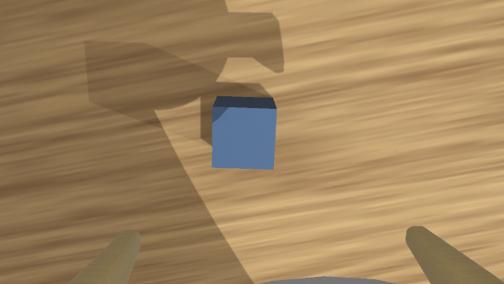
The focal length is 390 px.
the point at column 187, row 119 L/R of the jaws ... left
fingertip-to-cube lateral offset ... left by 0.9 centimeters
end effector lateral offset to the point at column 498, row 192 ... right by 17.4 centimeters
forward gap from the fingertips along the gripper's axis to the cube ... 11.0 centimeters
